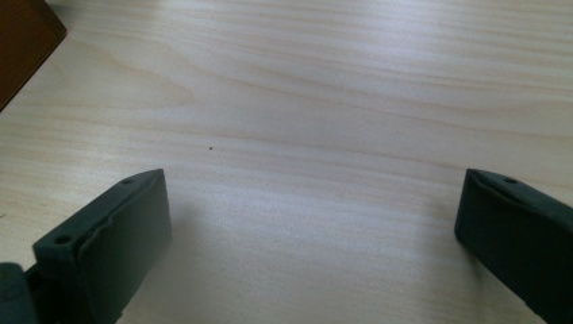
Question: Tell me which of the spot at (349, 274) and the spot at (147, 137) is more distant from the lens.
Answer: the spot at (147, 137)

Question: How far off is the spot at (412, 16) from whoever took this picture? A rough figure will do. Don't use digits.
Answer: fourteen centimetres

Question: Of the two, the spot at (222, 42) and the spot at (430, 265), which is closest to the camera?
Answer: the spot at (430, 265)

Question: If I'm looking through this camera, how far away is the spot at (380, 97)? A rough figure will do. Don't use digits.
Answer: twelve centimetres

Question: What depth does the camera see the spot at (565, 170) at? A rough figure will do. Don't use digits.
Answer: eleven centimetres

Question: In the actual world, the spot at (147, 137) is how far from the spot at (565, 170)? A rough figure will do. Don't use digits.
Answer: sixteen centimetres

